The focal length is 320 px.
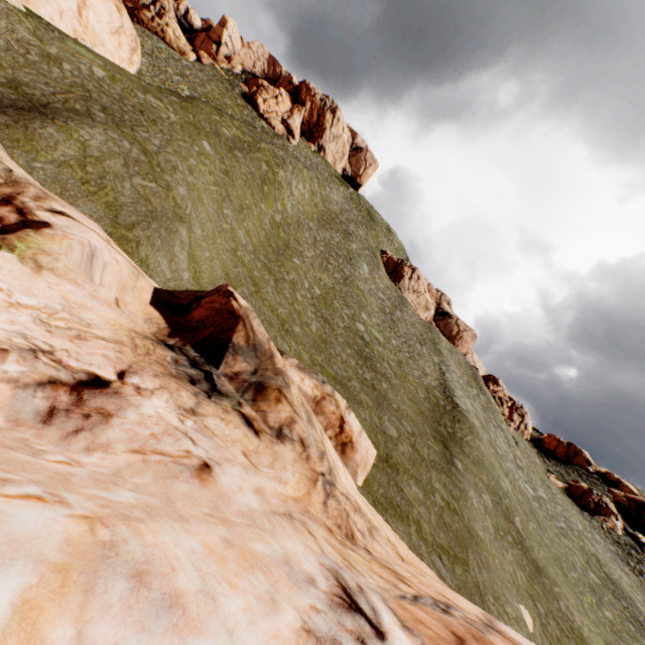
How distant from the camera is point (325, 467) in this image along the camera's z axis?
9148 mm

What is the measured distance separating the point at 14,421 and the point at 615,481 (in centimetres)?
7316

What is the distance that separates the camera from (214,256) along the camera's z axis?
17.8 meters

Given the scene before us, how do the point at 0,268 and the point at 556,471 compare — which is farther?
the point at 556,471

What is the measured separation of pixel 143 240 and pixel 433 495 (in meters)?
19.2

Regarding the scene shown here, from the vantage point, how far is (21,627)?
1.50m

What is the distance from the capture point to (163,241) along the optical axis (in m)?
14.4

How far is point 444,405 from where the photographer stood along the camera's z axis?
30672mm

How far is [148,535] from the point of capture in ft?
8.87

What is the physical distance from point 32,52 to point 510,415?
6783cm

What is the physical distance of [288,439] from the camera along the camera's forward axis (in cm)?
909

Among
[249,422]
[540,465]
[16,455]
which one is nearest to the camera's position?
[16,455]

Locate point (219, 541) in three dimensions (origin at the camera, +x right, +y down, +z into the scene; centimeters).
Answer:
(-108, 230, 339)

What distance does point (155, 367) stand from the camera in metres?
8.14

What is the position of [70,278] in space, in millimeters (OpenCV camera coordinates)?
(-6642, -1153, 8484)

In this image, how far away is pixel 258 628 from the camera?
8.11 ft

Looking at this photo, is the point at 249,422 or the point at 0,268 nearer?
the point at 0,268

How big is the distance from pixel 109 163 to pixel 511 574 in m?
28.6

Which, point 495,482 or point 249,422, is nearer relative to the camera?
point 249,422

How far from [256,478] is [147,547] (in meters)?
4.28

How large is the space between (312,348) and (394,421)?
7.48 m

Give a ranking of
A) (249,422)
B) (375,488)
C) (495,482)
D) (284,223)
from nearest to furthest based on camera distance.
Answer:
(249,422), (375,488), (495,482), (284,223)

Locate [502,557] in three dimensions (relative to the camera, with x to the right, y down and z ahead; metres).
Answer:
(10.09, 13.20, 18.09)
